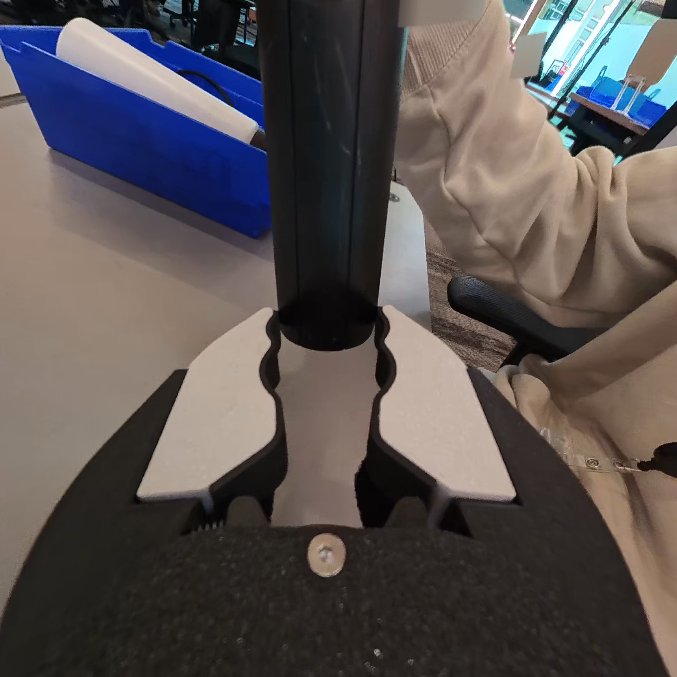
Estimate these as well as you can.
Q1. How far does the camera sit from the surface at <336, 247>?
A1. The depth is 4.2 inches.

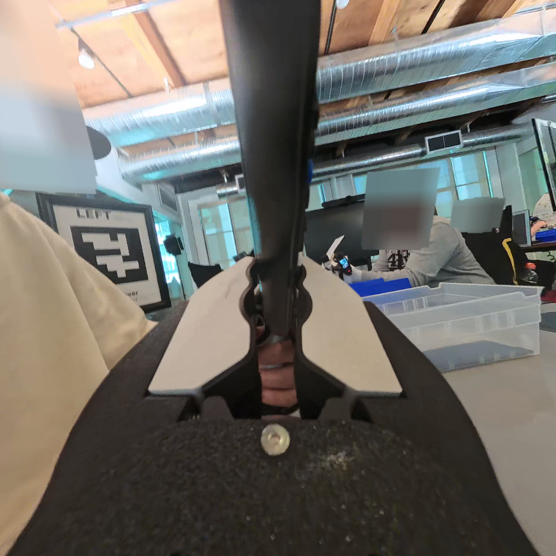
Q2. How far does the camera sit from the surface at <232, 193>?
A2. The depth is 188.1 inches.

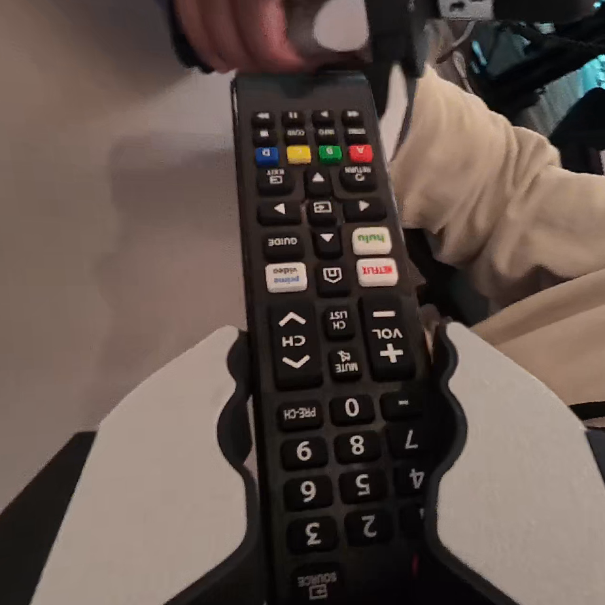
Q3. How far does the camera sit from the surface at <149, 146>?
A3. The depth is 14.9 inches.

